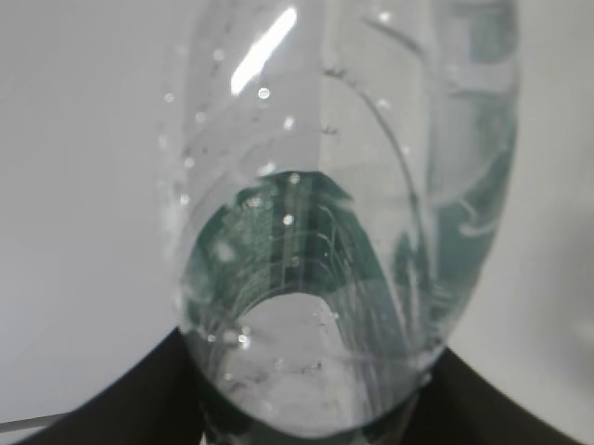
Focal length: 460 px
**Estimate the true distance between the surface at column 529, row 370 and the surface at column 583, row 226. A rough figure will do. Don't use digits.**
Ninety-three millimetres.

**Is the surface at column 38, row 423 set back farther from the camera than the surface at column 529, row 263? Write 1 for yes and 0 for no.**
1

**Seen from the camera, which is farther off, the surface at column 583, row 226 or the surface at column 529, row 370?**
The surface at column 529, row 370.

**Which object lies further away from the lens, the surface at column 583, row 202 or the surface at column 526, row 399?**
The surface at column 526, row 399.

